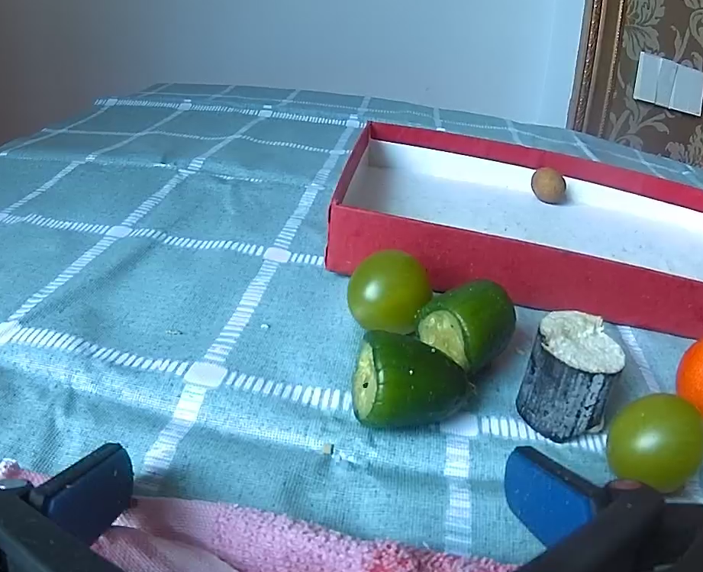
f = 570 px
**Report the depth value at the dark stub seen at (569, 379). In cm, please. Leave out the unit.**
17.6

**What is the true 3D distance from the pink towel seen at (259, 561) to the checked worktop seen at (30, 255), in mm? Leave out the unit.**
210

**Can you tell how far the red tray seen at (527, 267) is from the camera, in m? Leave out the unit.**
0.249

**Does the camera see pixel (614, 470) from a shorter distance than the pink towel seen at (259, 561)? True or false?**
False.

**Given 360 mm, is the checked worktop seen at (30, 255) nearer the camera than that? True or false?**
True.

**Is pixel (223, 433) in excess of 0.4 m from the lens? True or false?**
False.

